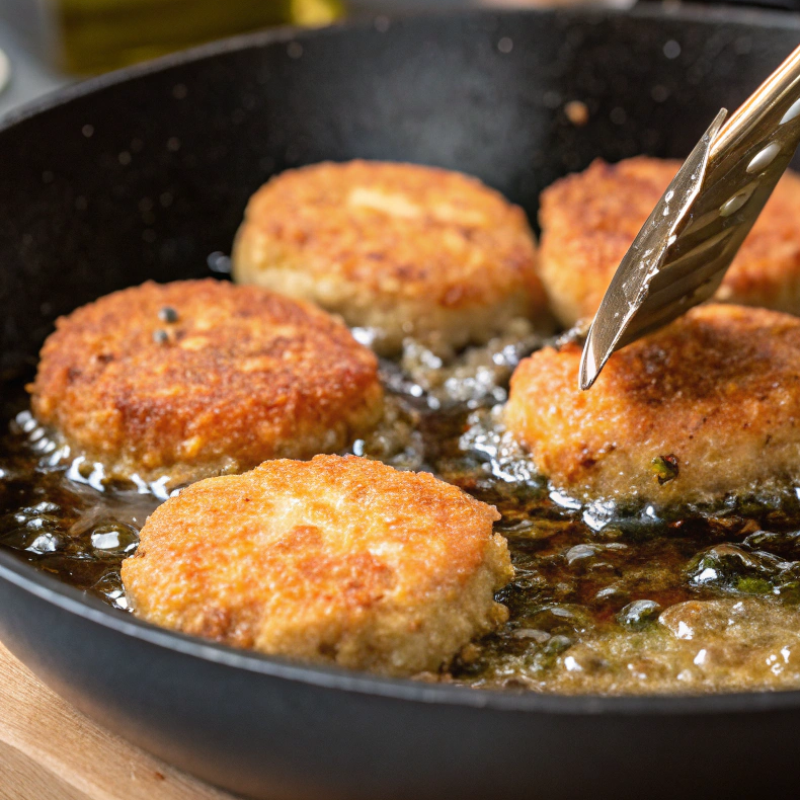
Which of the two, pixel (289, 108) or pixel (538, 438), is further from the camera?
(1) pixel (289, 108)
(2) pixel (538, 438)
(1) pixel (289, 108)
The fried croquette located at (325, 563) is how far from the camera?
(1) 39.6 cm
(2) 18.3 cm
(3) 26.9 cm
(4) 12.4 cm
(1) 39.6 cm
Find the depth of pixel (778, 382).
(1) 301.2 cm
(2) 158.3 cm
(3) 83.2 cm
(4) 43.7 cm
(4) 43.7 cm
